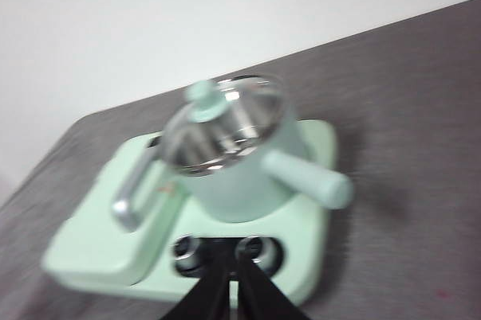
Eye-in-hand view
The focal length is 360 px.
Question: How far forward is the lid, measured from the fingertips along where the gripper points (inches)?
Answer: 11.4

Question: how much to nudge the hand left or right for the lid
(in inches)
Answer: left by 0.1

